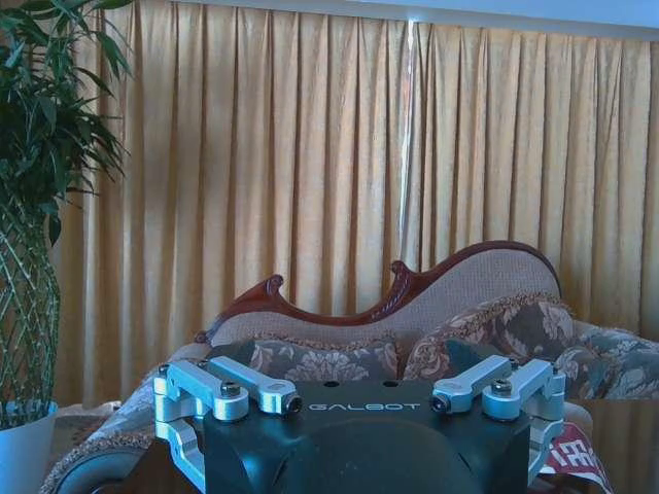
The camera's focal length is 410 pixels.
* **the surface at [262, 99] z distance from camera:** 2.32m
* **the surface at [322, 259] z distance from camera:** 2.38m
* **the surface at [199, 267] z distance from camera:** 2.35m
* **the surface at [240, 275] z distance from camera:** 2.36m
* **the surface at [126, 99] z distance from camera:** 2.24m
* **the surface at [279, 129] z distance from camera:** 2.33m
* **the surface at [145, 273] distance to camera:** 2.29m
